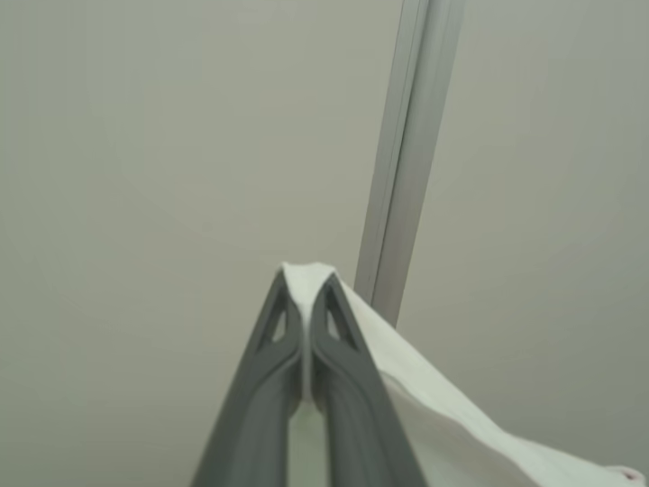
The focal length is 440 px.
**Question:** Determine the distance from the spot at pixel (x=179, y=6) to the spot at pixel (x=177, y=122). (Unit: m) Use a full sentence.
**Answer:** The direct distance between the spot at pixel (x=179, y=6) and the spot at pixel (x=177, y=122) works out to 0.098 m.

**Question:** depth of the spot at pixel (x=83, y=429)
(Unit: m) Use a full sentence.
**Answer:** From the viewpoint of this photo, the spot at pixel (x=83, y=429) is 0.444 m away.

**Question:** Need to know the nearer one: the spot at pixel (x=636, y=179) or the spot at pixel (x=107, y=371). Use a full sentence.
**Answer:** Of the spot at pixel (x=636, y=179) and the spot at pixel (x=107, y=371), nearest the camera position is the spot at pixel (x=107, y=371).

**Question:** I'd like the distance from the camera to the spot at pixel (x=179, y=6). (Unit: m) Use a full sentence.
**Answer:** The spot at pixel (x=179, y=6) is at a depth of 0.381 m.

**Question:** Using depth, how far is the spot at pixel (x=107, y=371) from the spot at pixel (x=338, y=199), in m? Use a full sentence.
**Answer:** The 3D distance between the spot at pixel (x=107, y=371) and the spot at pixel (x=338, y=199) comes to 0.297 m.

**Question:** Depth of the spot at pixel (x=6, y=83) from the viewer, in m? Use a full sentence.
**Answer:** Looking through the camera, the spot at pixel (x=6, y=83) is about 0.352 m away.

